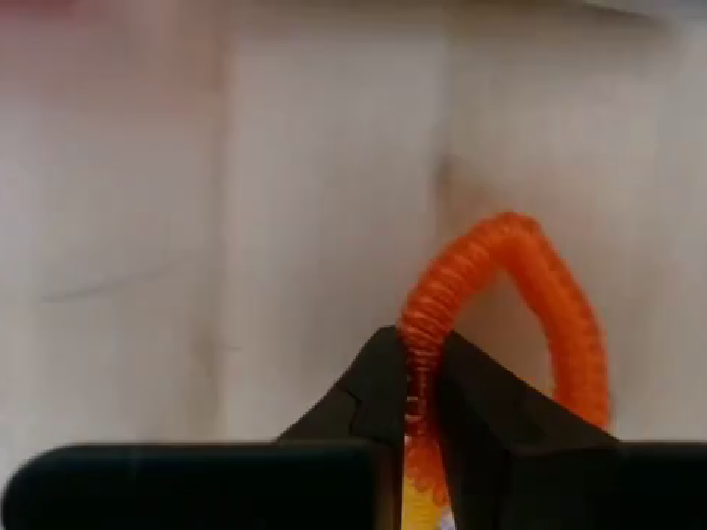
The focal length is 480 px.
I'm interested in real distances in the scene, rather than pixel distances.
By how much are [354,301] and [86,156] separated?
0.215 ft

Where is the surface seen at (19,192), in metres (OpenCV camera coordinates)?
(-0.073, -0.016, 0.108)

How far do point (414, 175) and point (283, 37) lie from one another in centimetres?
3.9

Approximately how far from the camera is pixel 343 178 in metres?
0.10

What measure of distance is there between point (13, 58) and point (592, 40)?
11.9 cm

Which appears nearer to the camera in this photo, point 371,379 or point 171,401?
point 371,379

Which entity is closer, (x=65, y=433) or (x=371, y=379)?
(x=371, y=379)

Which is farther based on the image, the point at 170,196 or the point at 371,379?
the point at 170,196

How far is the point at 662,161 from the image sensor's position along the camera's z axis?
3.71 inches

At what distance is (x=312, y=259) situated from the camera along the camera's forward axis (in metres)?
0.10

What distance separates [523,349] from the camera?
0.341 feet

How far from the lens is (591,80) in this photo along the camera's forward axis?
0.306 ft

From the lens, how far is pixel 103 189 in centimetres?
10.6

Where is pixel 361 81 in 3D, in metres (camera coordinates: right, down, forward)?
(0.002, -0.037, 0.097)

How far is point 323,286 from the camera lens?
0.343 feet

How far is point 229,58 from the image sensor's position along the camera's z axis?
0.10m
